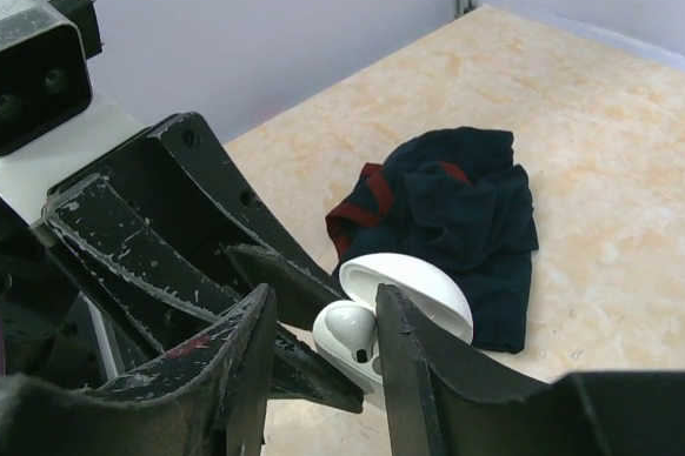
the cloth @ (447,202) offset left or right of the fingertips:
102 millimetres right
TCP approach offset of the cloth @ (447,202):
211 millimetres
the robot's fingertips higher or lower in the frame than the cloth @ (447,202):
lower
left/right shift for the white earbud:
7 millimetres right
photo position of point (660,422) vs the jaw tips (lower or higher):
lower
